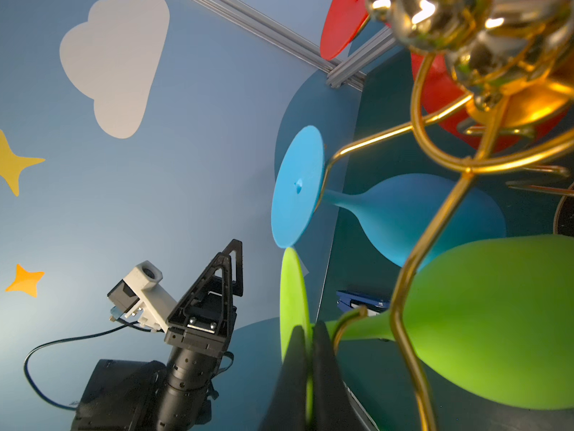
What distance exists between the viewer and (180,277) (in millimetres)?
609

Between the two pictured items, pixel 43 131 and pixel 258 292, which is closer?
pixel 43 131

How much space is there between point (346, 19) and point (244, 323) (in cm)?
67.5

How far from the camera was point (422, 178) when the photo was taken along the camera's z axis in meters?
0.181

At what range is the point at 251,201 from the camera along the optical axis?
2.121ft

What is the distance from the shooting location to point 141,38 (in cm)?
52.3

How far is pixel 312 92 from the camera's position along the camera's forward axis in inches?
26.34

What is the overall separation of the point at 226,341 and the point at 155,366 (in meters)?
0.105

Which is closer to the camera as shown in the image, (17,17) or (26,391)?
(17,17)

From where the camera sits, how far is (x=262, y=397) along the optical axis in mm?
721

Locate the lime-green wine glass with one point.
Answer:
[516,328]

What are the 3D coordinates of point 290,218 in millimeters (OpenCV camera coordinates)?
(3, 1, 159)

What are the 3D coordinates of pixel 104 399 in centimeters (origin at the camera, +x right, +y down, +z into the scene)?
(-18.3, 17.2, 27.2)

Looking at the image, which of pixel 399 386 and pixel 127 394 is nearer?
pixel 127 394

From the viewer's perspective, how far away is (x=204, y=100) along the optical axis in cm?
58.0

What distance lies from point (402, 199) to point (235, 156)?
515 mm

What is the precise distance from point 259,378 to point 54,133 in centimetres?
72.0

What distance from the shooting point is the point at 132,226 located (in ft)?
1.846
